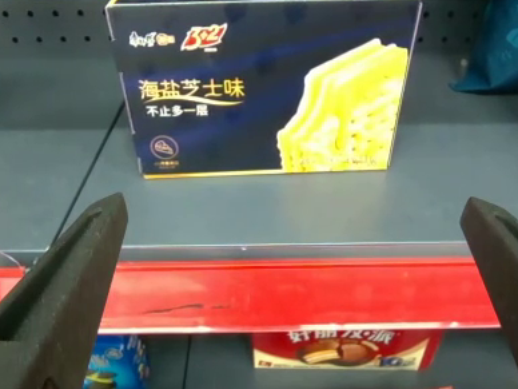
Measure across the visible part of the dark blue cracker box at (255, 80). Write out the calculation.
Actual size ≈ 18.7 cm
Edges: (121, 85), (407, 76)
Size in the image = √((407 − 121)² + (85 − 76)²) = 286 px
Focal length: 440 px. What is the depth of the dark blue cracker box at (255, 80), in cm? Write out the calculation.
Depth = focal length × actual size / size in the image = 440 × 18.7 / 286 = 28.8 cm
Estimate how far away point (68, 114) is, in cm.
38.4
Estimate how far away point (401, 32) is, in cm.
26.9
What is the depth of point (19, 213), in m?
0.280
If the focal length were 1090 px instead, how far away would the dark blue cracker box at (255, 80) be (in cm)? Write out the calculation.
Depth = focal length × actual size / size in the image = 1090 × 18.7 / 286 = 71.3 cm
